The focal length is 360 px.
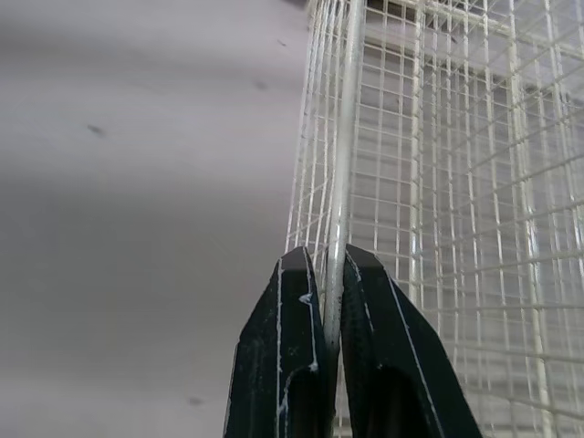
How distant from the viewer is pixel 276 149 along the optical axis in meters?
0.202

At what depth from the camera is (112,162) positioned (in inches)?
7.11

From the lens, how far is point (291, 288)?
0.071 m

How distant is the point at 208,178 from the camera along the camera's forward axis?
0.623 ft

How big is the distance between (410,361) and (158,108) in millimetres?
183

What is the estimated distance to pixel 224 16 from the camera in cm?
21.6

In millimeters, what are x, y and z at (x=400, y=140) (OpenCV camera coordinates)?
(67, -51, 221)

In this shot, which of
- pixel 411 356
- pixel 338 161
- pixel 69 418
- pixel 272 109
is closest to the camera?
pixel 411 356

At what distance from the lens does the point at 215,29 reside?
0.696 ft

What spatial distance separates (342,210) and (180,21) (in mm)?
187

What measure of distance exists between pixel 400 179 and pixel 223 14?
0.147m

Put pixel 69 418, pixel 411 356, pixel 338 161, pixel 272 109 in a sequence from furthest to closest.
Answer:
pixel 272 109 > pixel 69 418 > pixel 338 161 > pixel 411 356

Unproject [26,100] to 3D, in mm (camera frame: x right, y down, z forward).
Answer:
(-134, -62, 178)

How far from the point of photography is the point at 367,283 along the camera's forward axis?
7.2 centimetres

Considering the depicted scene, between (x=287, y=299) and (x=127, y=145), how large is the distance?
154 millimetres

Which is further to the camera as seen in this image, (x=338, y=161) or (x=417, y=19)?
(x=417, y=19)

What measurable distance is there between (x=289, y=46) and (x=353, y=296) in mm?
194

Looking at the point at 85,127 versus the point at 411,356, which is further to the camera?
the point at 85,127

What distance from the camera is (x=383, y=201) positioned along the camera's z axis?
0.208 metres

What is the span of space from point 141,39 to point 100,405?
0.188m

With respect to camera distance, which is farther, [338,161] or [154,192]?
[154,192]

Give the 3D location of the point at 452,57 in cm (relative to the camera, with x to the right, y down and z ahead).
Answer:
(10.7, -11.0, 23.6)

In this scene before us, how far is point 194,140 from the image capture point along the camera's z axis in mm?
193
